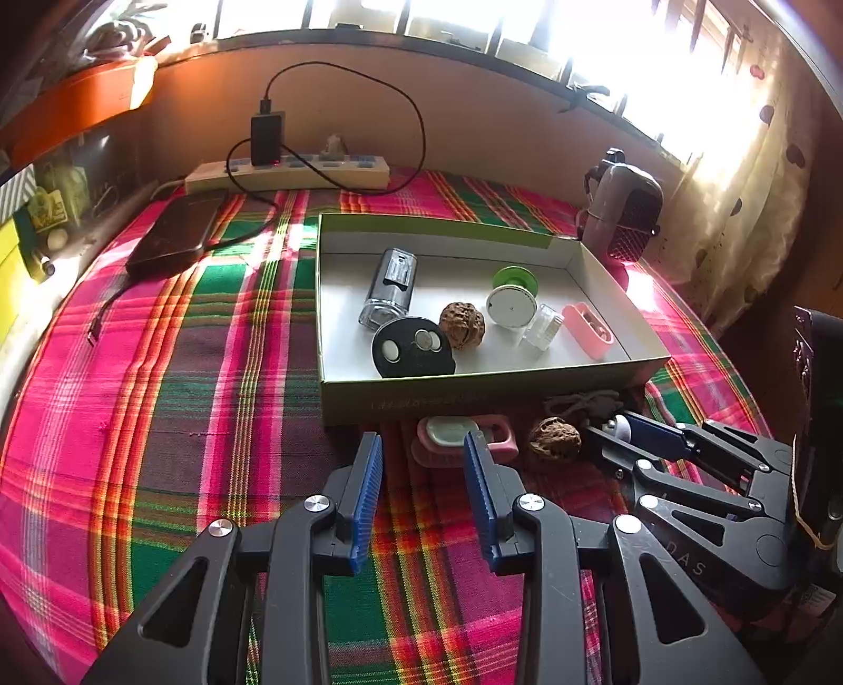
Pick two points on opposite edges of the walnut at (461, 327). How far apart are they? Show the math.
Actual size ≈ 2.6 cm
Edge pixels: (458, 302), (465, 347)
Apparent size = √((465 − 458)² + (347 − 302)²) = 46 px
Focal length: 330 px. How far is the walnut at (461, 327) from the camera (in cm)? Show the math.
Depth = focal length × actual size / apparent size = 330 × 2.6 / 46 = 18.7 cm
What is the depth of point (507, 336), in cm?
21.2
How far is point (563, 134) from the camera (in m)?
0.422
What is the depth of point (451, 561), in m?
0.115
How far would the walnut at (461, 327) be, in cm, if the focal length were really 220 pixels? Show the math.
Depth = focal length × actual size / apparent size = 220 × 2.6 / 46 = 12.4 cm
